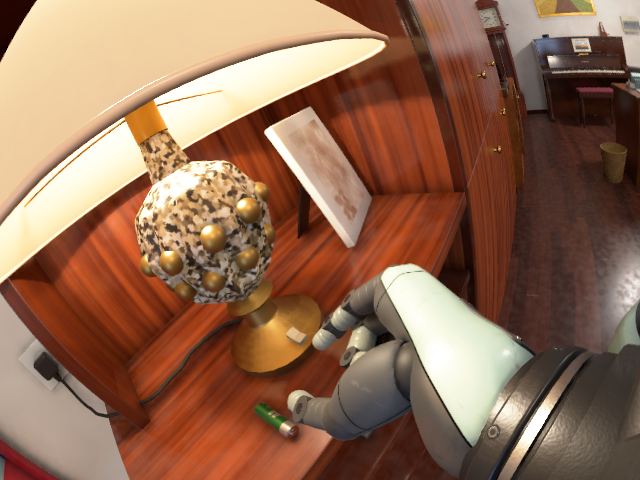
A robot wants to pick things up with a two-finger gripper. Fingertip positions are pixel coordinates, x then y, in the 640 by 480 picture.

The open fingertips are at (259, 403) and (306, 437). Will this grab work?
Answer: Yes

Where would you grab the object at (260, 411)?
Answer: [[266, 436], [290, 407]]

